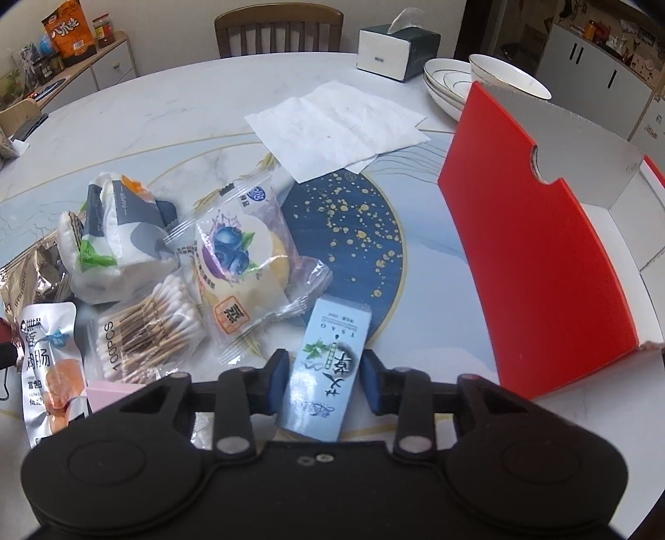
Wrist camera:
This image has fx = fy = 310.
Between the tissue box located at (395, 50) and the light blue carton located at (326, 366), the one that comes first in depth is the light blue carton.
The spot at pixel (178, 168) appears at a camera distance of two hundred sixty-eight millimetres.
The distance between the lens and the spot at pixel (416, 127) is three hundred eighteen millimetres.
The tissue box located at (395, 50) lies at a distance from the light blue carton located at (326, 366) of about four hundred forty-nine millimetres.
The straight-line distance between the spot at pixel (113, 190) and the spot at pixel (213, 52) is one thousand ninety-four millimetres.
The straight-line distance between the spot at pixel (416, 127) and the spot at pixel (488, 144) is one hundred sixty-eight millimetres.
